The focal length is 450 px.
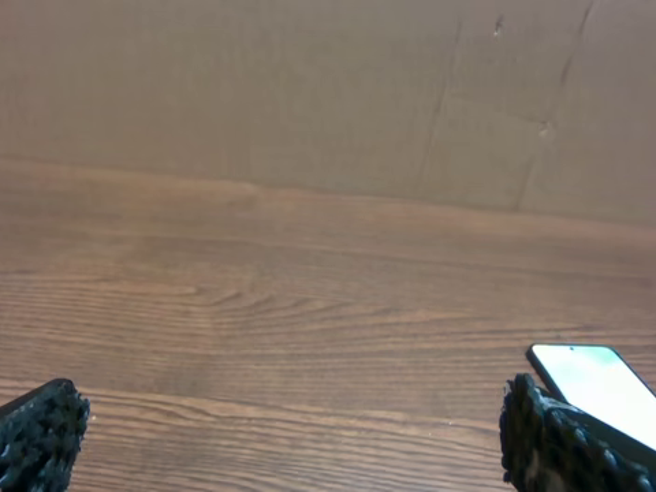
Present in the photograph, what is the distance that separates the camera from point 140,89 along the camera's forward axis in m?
0.555

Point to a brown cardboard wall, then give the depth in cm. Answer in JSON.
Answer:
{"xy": [298, 82], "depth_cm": 56.0}

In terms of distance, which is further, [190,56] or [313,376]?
[190,56]

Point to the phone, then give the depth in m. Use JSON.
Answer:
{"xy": [619, 401], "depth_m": 0.336}

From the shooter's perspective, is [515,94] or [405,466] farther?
[515,94]

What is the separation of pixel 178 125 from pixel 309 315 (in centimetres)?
34.6

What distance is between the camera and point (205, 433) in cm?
27.2

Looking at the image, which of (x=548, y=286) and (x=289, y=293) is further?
(x=548, y=286)

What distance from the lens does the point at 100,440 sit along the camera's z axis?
257mm

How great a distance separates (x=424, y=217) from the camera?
590 mm

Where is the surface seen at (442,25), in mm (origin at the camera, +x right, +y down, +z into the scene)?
(135, -262, 536)

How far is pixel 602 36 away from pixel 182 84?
0.515 m

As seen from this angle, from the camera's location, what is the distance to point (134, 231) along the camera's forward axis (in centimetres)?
46.7

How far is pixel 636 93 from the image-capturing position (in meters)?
0.584

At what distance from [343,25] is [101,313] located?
418mm

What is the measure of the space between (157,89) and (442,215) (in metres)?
0.405

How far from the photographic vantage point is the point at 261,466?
0.851 ft

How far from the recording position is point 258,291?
404mm

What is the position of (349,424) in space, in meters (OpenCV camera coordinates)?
(0.014, 0.118, 0.294)
